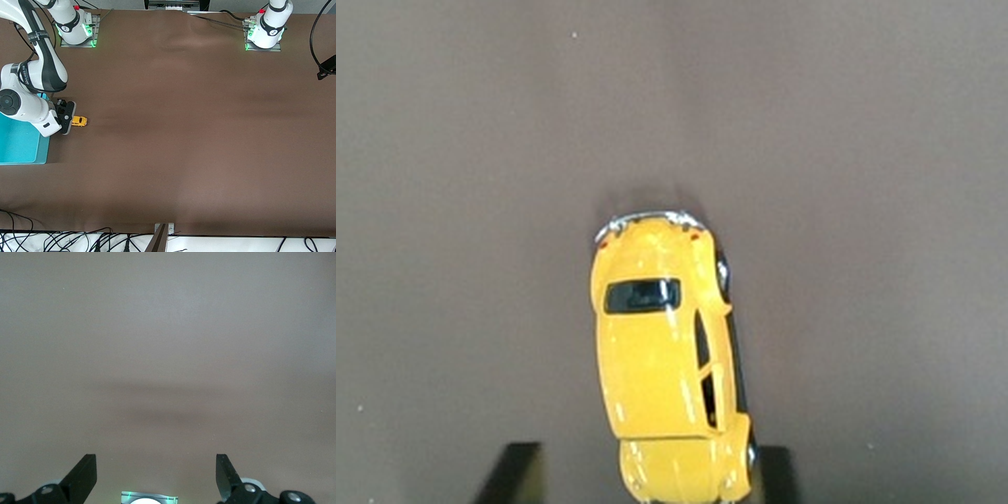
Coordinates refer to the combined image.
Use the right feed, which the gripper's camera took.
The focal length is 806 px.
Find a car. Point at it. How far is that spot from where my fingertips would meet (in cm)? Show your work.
Where the fingertips would meet: at (651, 492), depth ≈ 16.4 cm
Car: at (669, 364), depth ≈ 25.8 cm
Ahead = object depth − fingertip depth = 25.8 − 16.4 = 9.4 cm
Right of the fingertips ≈ 0.0 cm
Down from the fingertips ≈ -0.7 cm
Total distance = √(ahead² + right² + down²) = √(9.4² + 0.0² + (-0.7)²) = 9.4 cm
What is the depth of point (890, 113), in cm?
26.3
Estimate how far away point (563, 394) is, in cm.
30.8
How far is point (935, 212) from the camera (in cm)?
26.6
